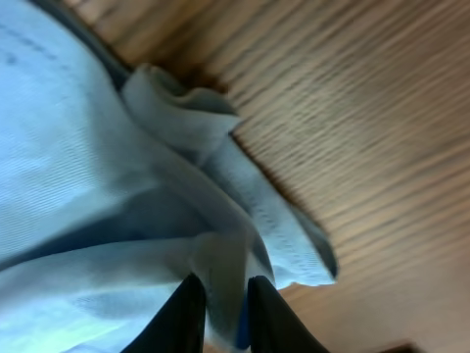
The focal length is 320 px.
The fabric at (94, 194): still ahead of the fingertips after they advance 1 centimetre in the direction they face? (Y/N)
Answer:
Y.
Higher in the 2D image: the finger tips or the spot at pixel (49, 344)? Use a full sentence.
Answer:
The finger tips are higher in the 2D image.
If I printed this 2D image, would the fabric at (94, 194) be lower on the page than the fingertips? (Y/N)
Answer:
N.
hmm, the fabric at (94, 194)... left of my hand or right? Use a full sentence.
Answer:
Measured against the claw, the fabric at (94, 194) lies left.
